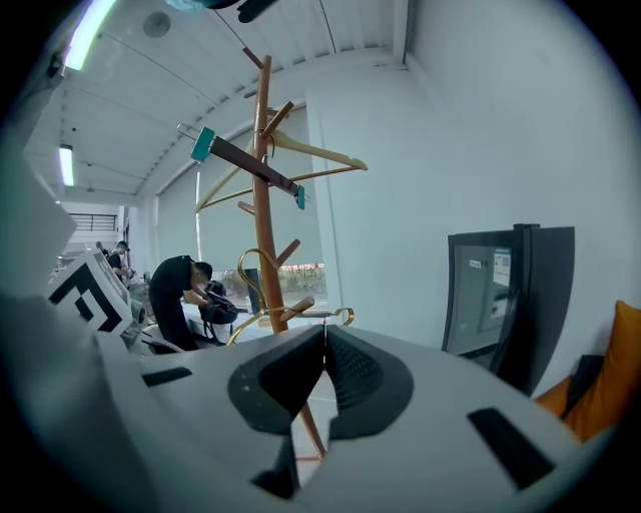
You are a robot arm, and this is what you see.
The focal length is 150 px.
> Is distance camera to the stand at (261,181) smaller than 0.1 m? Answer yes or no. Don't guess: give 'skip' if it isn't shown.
no
